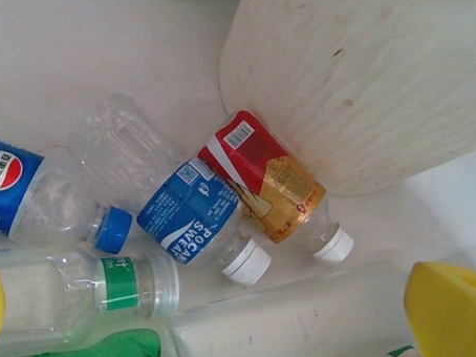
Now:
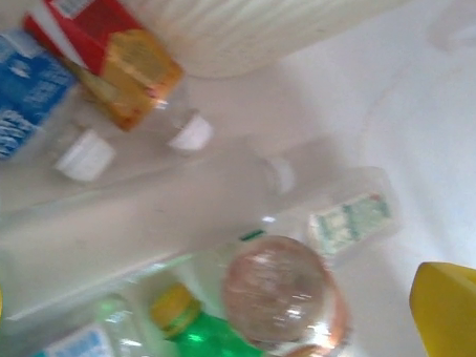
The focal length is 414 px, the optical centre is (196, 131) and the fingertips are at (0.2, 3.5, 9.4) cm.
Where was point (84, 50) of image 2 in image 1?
[245, 174]
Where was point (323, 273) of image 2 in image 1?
out of view
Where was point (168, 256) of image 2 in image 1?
out of view
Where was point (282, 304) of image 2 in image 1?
out of view
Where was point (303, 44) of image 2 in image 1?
[435, 164]
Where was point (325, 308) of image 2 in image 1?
out of view
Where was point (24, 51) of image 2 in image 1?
[204, 176]
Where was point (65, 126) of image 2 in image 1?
[231, 236]
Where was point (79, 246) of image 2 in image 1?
[247, 342]
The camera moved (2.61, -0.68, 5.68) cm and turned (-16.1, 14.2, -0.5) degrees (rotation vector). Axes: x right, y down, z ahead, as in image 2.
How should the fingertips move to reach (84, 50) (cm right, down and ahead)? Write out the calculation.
Same point in image 1: (245, 174)
Lens distortion: small
Without the rotation = (245, 174) rotated by (16.1, -14.2, 0.5) degrees = (141, 56)
Disparity in x = 141 - 84 = 57 px
Pixels from centre = 141 - 196 = -55 px
Depth = (focal length × move right - pixels from centre × move ahead) / disparity = (414 × 2.61 - (-55) × 5.68) / 57 = (1080.54 - (-312.4)) / 57 = 1392.94 / 57 = 24.4 cm
Right of the camera = (x - centre x) × depth / focal length = (84 - 196) × 24.4 / 414 = -6.6 cm
Down from the camera = (y - centre y) × depth / focal length = (50 - 131) × 24.4 / 414 = -4.8 cm
From the fingertips = (right, down, depth) - fingertips = (-6.6, -4.8, 24.4) - (0.2, 3.5, 9.4) = (-6.8, -8.3, 15.0) cm
Between the fingers? no
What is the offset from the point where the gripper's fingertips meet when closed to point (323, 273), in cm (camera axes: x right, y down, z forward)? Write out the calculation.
Same point in image 1: out of view, so can't triangulate
Estimated depth ≈ 20.3 cm
Right of the camera = (x - centre x) × depth / focal length = (323 - 196) × 20.3 / 414 = 6.2 cm
Down from the camera = (y - centre y) × depth / focal length = (273 - 131) × 20.3 / 414 = 7.0 cm
From the fingertips = (right, down, depth) - fingertips = (6.2, 7.0, 20.3) - (0.2, 3.5, 9.4) = (6.0, 3.5, 10.9) cm
Between the fingers? no
